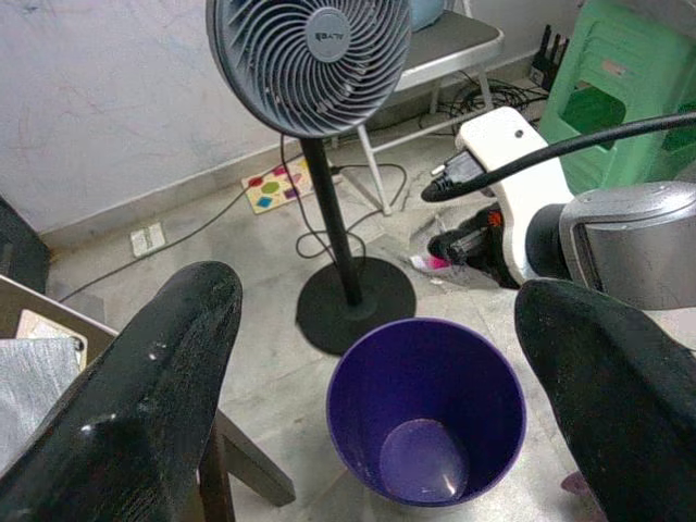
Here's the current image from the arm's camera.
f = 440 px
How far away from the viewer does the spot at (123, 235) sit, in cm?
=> About 132.6 cm.
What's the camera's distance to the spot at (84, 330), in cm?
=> Looks like 34.2 cm.
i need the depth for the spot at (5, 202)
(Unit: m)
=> 1.195 m, roughly.
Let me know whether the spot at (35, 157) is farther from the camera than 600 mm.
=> Yep.
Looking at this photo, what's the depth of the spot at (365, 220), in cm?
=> About 124.7 cm from the camera.
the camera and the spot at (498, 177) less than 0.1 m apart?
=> Nope.
